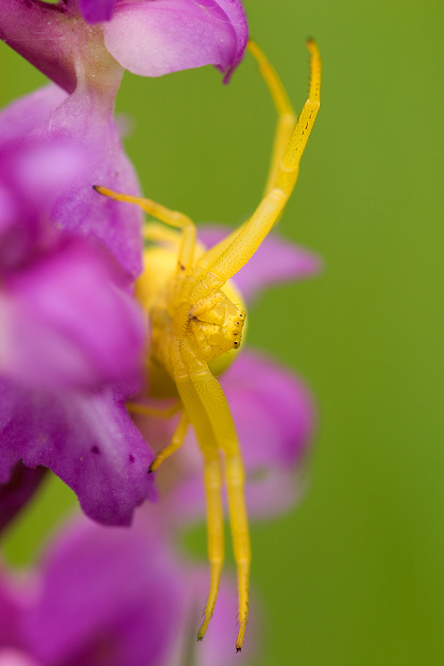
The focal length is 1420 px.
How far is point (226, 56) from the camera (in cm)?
4.7
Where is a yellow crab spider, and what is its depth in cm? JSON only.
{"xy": [217, 328], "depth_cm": 5.4}
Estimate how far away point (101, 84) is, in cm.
4.8
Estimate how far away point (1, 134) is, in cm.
4.7
